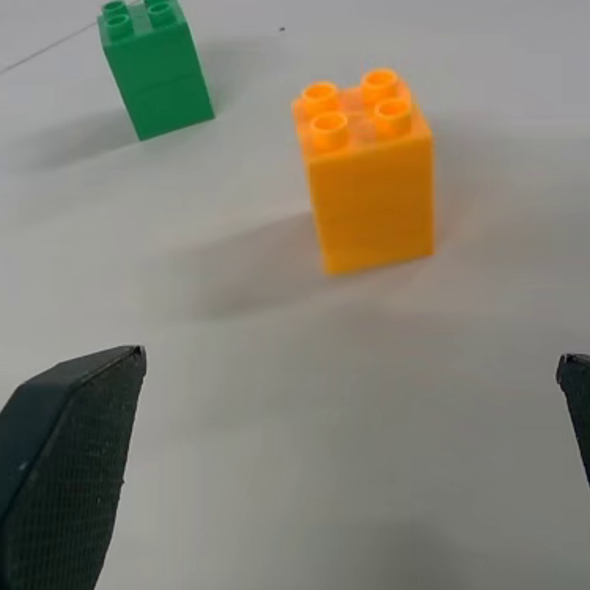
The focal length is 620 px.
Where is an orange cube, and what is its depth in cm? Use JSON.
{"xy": [364, 134], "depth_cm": 15.3}
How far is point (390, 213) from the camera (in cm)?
16.0
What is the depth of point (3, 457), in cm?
6.4
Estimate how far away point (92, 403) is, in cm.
7.8
